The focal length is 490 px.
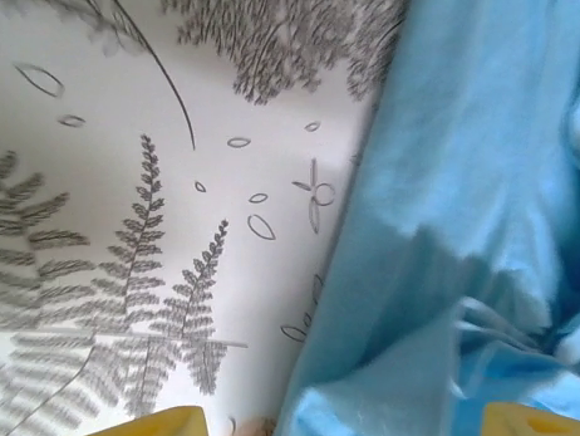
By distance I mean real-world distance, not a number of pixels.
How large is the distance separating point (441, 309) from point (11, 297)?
0.122m

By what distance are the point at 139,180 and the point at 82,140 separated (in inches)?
0.57

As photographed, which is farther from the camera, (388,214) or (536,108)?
(536,108)

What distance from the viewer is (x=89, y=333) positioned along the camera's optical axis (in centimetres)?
11.9

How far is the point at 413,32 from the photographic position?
14.1 centimetres

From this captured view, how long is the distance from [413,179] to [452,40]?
1.72 inches

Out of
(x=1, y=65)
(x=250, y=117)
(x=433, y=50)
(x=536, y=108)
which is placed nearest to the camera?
(x=1, y=65)

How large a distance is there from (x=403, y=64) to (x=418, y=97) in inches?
0.45

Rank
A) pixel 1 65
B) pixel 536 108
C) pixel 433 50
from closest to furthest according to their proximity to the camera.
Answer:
pixel 1 65
pixel 433 50
pixel 536 108

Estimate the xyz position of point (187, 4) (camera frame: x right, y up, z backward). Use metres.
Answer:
(-0.023, 0.047, -0.114)

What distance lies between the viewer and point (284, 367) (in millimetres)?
147

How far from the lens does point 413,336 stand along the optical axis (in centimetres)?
14.2

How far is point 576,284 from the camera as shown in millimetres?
188

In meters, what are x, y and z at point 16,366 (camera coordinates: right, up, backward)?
(-0.061, -0.034, -0.114)

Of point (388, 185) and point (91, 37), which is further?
point (388, 185)

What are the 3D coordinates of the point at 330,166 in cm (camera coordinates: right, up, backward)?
(1.2, 1.5, -14.0)

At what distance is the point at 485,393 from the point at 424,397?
1.35 inches

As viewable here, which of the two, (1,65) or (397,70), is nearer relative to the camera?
(1,65)

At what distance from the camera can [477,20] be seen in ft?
0.495

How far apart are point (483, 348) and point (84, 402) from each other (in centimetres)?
11.5

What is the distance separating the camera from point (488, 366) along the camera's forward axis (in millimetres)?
149

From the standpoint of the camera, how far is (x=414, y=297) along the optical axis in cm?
15.6

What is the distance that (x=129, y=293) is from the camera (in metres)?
0.122
